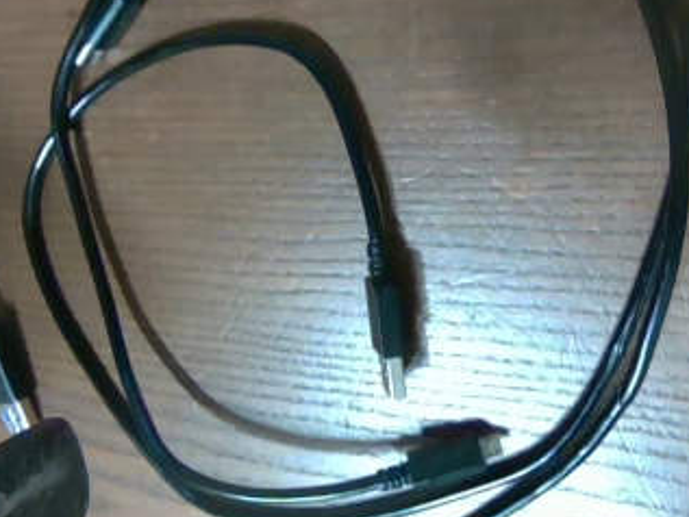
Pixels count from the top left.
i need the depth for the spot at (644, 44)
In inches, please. Approx. 6.4in.
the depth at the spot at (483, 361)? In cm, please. Approx. 19.5cm.
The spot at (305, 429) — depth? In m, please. Approx. 0.220m.
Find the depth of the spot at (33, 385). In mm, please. Approx. 255mm.
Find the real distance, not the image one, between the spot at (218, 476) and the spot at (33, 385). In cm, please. Approx. 7.4cm.
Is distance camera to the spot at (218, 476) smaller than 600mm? Yes.
